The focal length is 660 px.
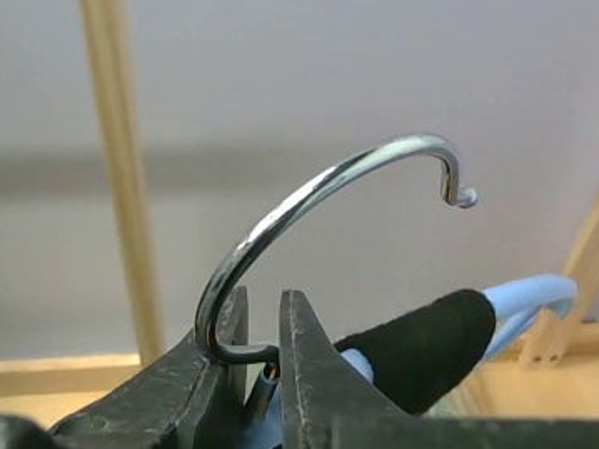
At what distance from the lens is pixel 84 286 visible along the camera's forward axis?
0.74m

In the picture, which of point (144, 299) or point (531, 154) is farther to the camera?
point (531, 154)

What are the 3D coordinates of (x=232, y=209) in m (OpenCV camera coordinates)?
(-0.071, -0.016, 0.696)

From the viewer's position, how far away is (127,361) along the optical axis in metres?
0.75

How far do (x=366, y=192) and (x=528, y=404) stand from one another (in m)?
0.33

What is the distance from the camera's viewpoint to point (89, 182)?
644 mm

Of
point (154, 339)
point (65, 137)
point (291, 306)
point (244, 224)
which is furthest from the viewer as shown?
point (244, 224)

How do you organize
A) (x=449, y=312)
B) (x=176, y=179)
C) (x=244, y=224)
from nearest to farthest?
(x=449, y=312)
(x=176, y=179)
(x=244, y=224)

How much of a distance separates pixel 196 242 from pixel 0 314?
0.810 ft

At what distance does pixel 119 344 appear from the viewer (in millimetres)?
807

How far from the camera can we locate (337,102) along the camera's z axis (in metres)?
0.63

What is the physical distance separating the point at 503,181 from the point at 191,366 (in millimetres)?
671

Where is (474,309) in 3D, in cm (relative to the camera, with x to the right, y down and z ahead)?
(5.0, 2.5, 19.0)

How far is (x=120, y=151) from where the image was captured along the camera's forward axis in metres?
0.39

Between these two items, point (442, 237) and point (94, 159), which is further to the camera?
point (442, 237)

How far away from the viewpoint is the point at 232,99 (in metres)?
0.61

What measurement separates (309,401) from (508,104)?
2.042 ft

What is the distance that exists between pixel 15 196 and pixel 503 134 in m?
0.50

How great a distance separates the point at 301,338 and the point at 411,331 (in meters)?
0.08

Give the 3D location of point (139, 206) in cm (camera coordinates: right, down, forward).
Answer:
(-10.5, -1.2, 42.6)

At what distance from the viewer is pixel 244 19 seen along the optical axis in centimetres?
55.8

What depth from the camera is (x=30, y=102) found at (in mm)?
578

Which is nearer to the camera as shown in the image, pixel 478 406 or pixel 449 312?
pixel 449 312
